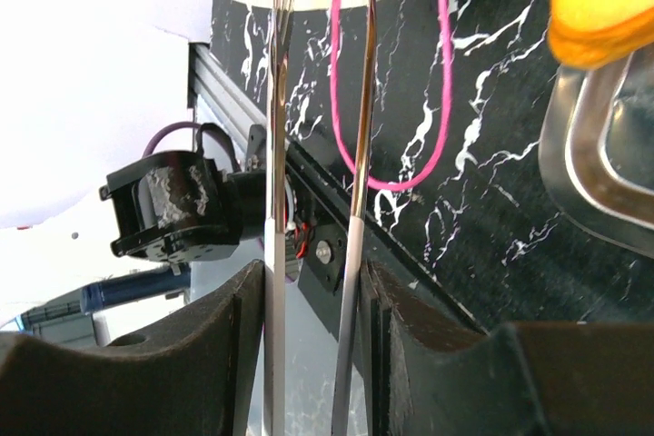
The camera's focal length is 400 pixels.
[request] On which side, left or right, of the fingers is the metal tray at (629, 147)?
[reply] right
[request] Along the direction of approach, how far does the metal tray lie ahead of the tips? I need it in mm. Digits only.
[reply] 32
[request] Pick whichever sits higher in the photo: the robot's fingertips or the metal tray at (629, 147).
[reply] the metal tray at (629, 147)
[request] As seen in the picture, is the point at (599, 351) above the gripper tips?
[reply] no
